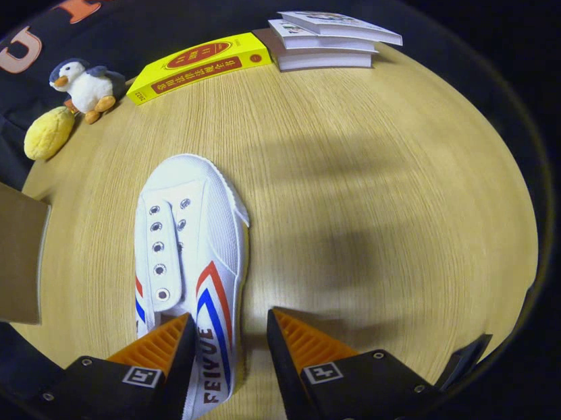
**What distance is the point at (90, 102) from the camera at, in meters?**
0.297 m

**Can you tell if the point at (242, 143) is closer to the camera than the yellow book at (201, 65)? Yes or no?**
Yes

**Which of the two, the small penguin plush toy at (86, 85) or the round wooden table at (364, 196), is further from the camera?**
The small penguin plush toy

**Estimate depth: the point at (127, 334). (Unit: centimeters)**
15.2 cm

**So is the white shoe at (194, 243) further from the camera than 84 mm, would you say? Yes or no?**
Yes

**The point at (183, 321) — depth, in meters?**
0.111 m

